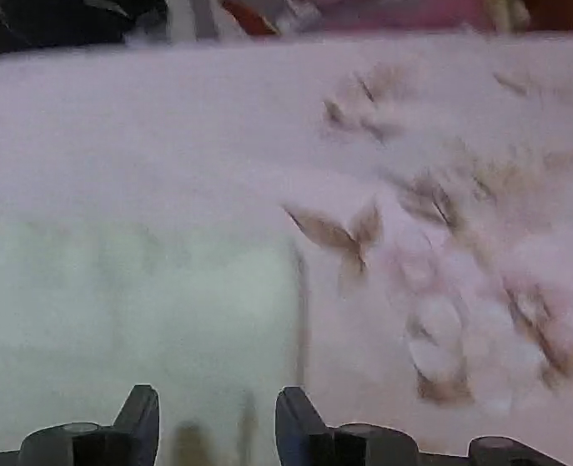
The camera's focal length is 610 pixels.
- the spot at x=12, y=360 vs the spot at x=208, y=193, which is further away
[a] the spot at x=12, y=360 [b] the spot at x=208, y=193
- [b] the spot at x=208, y=193
- Which is closer to where the photo was taken from, the spot at x=188, y=172 or the spot at x=206, y=23?
[a] the spot at x=206, y=23 [b] the spot at x=188, y=172
- [b] the spot at x=188, y=172
- How far back from the lens is the spot at x=313, y=45?
[a] 73.8 cm [b] 46.7 cm
- [b] 46.7 cm
